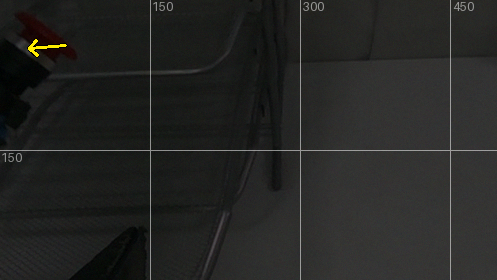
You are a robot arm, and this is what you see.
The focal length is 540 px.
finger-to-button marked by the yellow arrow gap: 224 mm.
